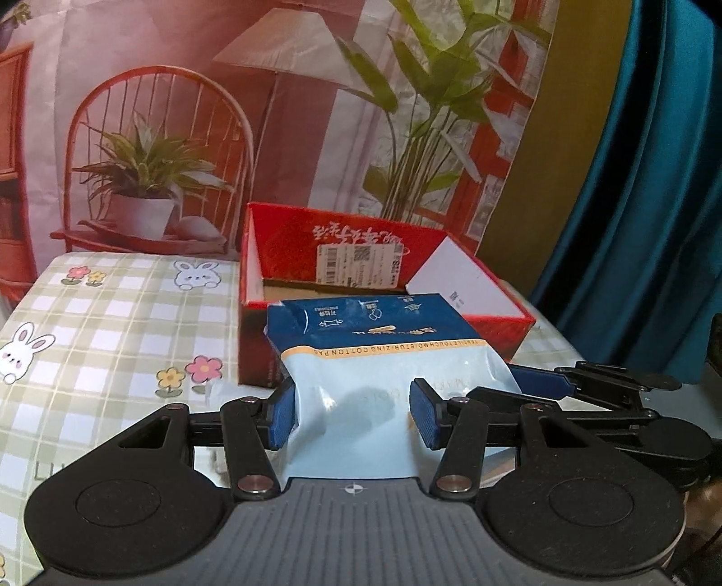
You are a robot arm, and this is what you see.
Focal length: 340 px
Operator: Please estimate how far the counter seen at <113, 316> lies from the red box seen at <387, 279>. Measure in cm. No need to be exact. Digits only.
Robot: 40
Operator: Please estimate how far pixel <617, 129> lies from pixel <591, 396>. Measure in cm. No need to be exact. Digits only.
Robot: 79
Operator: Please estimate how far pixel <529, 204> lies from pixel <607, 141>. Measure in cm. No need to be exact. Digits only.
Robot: 30
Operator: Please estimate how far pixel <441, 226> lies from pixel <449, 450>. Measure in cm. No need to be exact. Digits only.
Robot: 66
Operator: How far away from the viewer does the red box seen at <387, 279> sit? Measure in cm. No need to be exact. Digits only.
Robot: 52
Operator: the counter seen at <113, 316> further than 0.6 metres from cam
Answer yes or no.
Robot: No.
